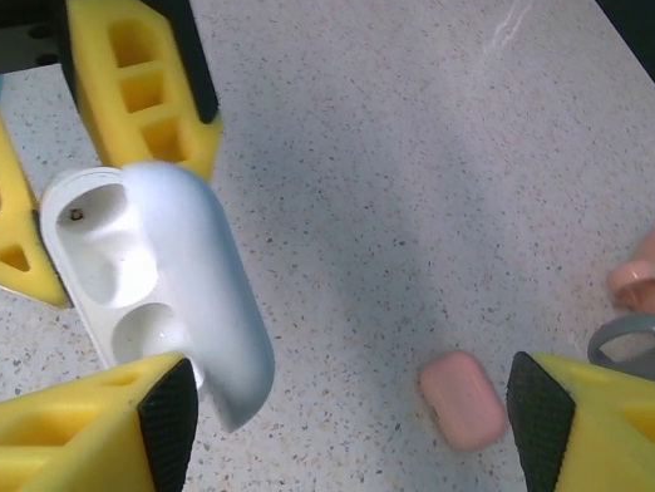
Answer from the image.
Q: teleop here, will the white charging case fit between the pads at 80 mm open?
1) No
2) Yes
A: 2
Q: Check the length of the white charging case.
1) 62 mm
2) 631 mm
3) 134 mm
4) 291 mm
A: 1
